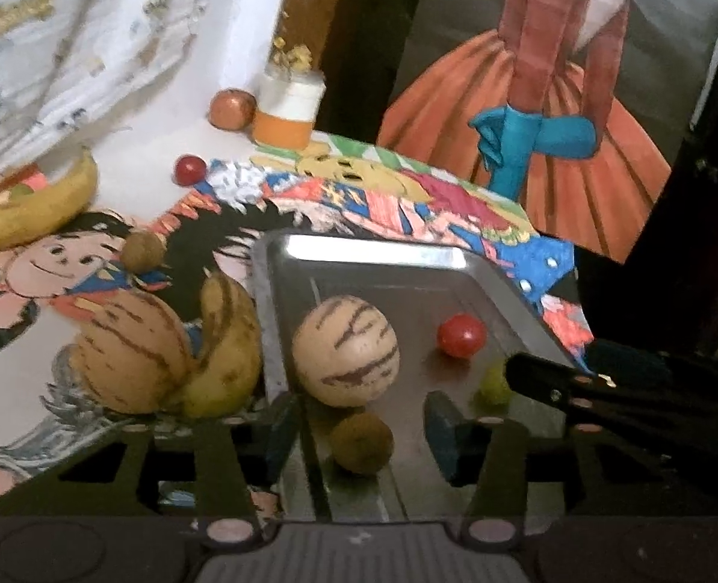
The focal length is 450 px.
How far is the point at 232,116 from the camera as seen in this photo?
56.0 cm

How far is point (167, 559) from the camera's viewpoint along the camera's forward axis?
0.05 metres

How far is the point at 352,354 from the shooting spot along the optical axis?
19.7 centimetres

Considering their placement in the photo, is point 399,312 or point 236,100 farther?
point 236,100

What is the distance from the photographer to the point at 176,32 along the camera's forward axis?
0.40 metres

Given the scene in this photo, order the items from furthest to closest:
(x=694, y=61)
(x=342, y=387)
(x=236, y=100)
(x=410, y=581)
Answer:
(x=694, y=61) → (x=236, y=100) → (x=342, y=387) → (x=410, y=581)

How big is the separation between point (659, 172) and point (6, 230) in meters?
1.03

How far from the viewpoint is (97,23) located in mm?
288

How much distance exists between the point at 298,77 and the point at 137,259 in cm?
35.7

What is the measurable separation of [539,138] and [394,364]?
73.7 centimetres

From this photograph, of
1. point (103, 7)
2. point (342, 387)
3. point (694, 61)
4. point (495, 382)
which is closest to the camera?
point (342, 387)

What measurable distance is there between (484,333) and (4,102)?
0.37 metres

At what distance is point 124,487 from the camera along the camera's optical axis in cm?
6.8

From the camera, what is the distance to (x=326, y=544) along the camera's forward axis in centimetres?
5.8

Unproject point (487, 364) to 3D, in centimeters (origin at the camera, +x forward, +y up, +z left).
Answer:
(28.0, -4.8, -8.3)

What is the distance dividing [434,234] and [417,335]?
0.14 meters

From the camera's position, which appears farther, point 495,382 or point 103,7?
point 103,7

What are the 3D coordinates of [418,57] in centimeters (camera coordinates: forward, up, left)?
(74.8, 43.7, -11.1)

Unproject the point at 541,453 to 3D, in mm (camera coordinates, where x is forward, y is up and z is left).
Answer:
(86, -35, -39)

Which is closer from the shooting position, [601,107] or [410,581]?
[410,581]

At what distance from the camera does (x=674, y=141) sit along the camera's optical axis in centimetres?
71.4

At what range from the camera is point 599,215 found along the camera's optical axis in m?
0.83

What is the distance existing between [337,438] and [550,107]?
0.79 metres
